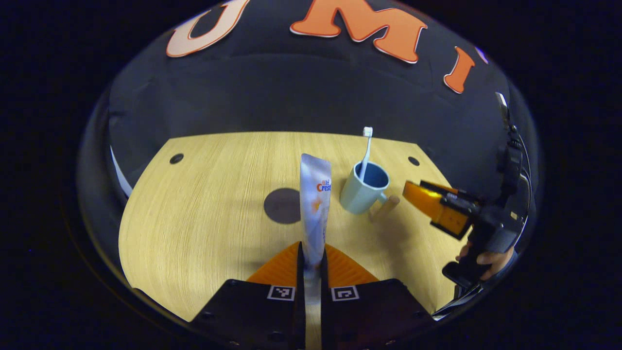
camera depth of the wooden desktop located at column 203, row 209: 10.6 in.
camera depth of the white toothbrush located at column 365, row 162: 11.3 in.
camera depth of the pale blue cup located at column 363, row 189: 10.5 in.
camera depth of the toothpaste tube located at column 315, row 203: 4.1 in.
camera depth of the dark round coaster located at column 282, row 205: 12.2 in.
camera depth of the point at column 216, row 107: 14.9 in.
